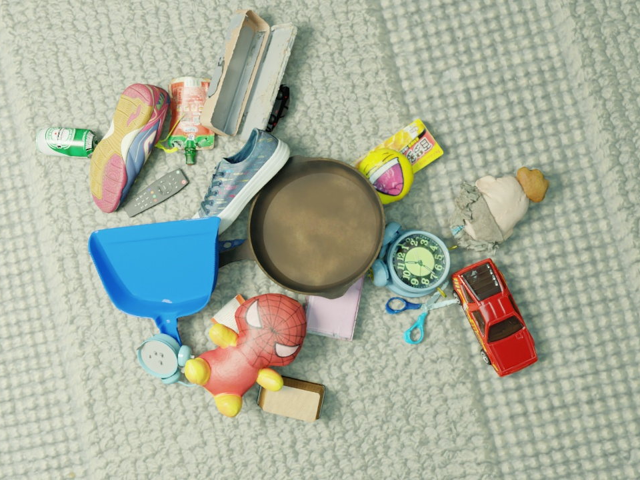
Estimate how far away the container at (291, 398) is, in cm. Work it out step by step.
Opposite edges: (259, 390), (322, 404)
Actual span ≈ 10.9 cm
Span in pixels = √((322 - 259)² + (404 - 390)²) = 65 px
Focal length ≈ 610 px
Depth = focal length · actual span / span in pixels = 610 · 10.9 / 65 = 102.3 cm
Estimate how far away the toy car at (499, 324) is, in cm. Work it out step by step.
Opposite edges: (469, 265), (518, 370)
Actual span ≈ 19.3 cm
Span in pixels = √((518 - 469)² + (370 - 265)²) = 116 px
Depth = focal length · actual span / span in pixels = 610 · 19.3 / 116 = 101.5 cm
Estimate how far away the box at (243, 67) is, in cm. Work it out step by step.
Opposite edges: (259, 16), (220, 134)
Actual span ≈ 21.6 cm
Span in pixels = √((259 - 220)² + (134 - 16)²) = 124 px
Depth = focal length · actual span / span in pixels = 610 · 21.6 / 124 = 106.3 cm
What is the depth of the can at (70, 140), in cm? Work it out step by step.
Opposite edges: (36, 140), (96, 143)
Actual span ≈ 11.0 cm
Span in pixels = √((96 - 36)² + (143 - 140)²) = 60 px
Depth = focal length · actual span / span in pixels = 610 · 11.0 / 60 = 111.8 cm
